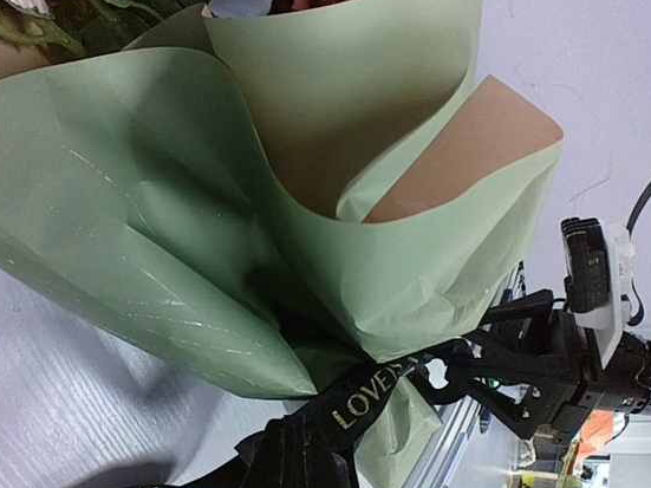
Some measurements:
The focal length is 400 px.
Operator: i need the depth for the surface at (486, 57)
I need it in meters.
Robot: 0.598
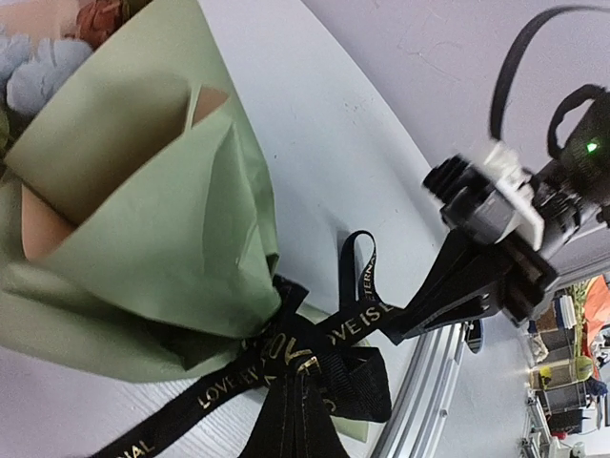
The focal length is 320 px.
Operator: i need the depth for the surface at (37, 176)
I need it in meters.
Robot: 0.107
